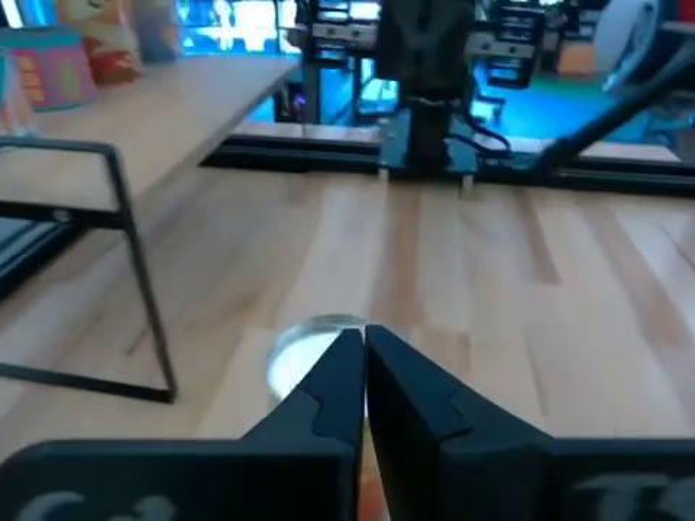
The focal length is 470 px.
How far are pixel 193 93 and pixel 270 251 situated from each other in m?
0.17

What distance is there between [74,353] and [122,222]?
0.575 feet

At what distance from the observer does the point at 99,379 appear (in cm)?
33.0

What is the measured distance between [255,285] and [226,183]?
0.24 meters

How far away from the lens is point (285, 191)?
0.60m

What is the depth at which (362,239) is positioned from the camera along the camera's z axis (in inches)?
19.98

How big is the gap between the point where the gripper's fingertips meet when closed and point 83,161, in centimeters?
26.2

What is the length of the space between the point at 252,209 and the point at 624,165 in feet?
1.60

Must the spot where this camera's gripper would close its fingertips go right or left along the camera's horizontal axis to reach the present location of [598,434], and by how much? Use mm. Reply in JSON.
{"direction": "right", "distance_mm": 161}

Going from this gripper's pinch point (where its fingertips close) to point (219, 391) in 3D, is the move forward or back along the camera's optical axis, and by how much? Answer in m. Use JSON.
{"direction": "forward", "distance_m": 0.220}

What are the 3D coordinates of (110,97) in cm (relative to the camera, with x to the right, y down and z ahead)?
(-21.3, -14.7, 40.9)

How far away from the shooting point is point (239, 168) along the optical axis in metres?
0.66

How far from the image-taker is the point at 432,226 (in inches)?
21.11

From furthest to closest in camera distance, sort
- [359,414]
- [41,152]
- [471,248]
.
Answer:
[471,248] → [41,152] → [359,414]

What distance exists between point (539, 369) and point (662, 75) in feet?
1.31

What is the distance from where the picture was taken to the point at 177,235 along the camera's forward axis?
507 millimetres

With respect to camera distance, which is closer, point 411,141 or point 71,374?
point 71,374

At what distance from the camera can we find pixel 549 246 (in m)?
0.51

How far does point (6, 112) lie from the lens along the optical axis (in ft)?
0.97

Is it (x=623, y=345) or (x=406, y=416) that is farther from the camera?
(x=623, y=345)

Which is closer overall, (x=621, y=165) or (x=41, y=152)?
(x=41, y=152)

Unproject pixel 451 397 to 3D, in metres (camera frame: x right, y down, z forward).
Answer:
(0.015, 0.021, 0.071)

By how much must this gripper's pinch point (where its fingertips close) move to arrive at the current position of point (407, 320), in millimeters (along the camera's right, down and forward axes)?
(47, 31, 292)

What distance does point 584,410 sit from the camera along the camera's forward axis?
33.2cm

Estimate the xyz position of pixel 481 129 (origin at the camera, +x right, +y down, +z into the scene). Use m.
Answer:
(0.179, -0.176, 0.644)

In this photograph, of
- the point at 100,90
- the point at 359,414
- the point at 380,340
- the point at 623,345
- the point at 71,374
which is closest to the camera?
the point at 359,414

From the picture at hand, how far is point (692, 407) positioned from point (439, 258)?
23.1cm
